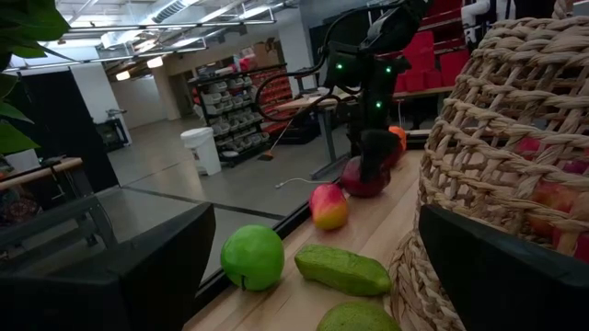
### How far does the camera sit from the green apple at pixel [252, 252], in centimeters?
Depth: 37.1 cm.

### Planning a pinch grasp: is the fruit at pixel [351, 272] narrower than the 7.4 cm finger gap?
Yes.

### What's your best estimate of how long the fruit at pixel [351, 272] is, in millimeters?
Somewhere around 120 mm.

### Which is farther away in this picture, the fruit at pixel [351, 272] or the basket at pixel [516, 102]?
The fruit is more distant.

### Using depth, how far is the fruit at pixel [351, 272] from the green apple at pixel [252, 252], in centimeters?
12.2 cm or so.

